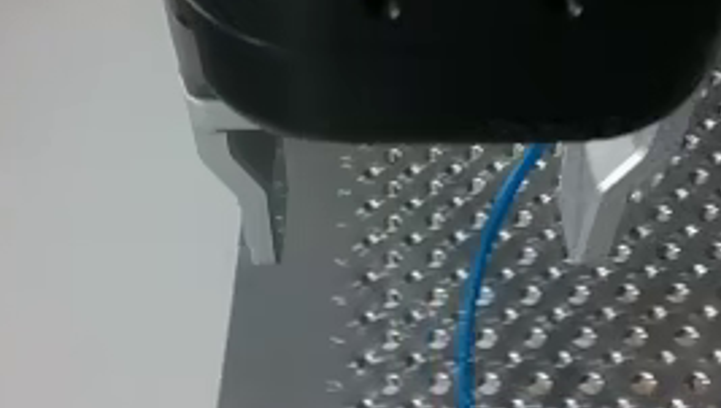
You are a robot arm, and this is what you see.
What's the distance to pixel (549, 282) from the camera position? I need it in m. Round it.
0.36

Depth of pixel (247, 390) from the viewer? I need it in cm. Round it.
34

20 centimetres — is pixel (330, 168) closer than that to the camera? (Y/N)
N

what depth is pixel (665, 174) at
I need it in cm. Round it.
38

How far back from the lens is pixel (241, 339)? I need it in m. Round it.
0.36

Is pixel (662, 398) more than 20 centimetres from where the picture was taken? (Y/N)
Y

